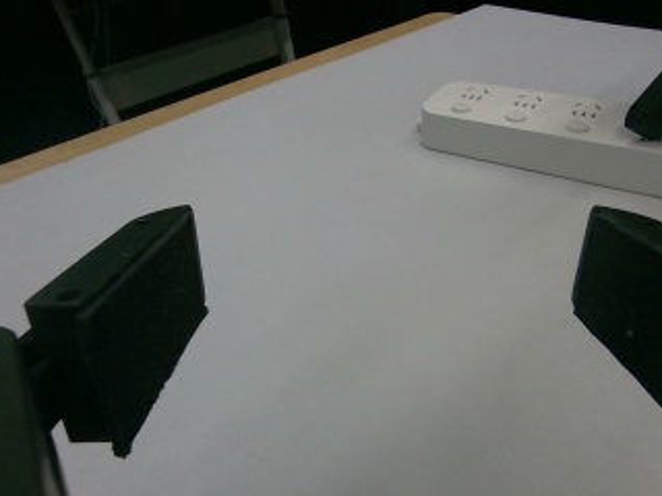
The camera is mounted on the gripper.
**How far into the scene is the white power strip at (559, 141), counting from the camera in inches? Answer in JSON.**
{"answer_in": 11.7}

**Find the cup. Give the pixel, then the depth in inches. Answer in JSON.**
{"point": null, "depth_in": null}

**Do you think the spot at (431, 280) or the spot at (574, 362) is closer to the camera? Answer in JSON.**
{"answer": "spot at (574, 362)"}

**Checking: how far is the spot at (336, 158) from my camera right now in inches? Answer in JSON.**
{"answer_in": 14.8}

